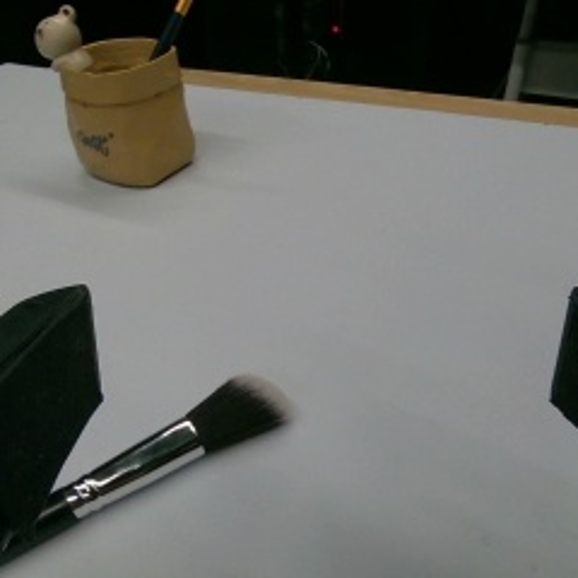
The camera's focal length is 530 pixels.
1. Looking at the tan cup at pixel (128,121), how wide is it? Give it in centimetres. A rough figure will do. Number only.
8
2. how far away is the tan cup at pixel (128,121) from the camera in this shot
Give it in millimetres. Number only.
319
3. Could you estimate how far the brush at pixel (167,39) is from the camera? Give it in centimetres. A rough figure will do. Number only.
33
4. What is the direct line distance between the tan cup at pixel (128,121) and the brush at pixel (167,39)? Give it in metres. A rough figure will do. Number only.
0.06
